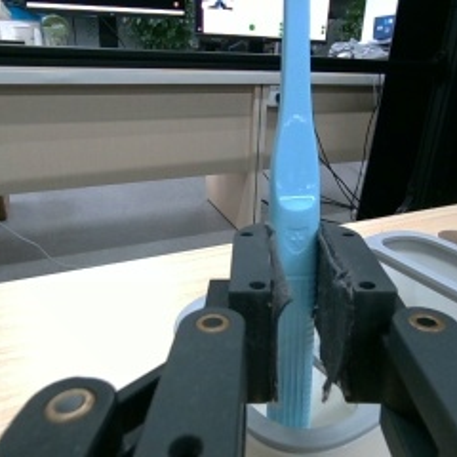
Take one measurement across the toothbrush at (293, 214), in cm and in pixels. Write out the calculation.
Physical span ≈ 1.2 cm
Endpoints: (269, 214), (318, 214)
Apparent span = 318 - 269 = 49 px
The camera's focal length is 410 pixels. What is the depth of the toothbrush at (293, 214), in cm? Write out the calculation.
Depth = focal length * physical span / apparent span = 410 * 1.2 / 49 = 10.0 cm
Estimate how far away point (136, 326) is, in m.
0.311
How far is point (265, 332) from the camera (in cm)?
7.6
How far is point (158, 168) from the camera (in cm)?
147.8
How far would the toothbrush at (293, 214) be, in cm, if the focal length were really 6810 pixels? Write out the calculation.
Depth = focal length * physical span / apparent span = 6810 * 1.2 / 49 = 166.8 cm
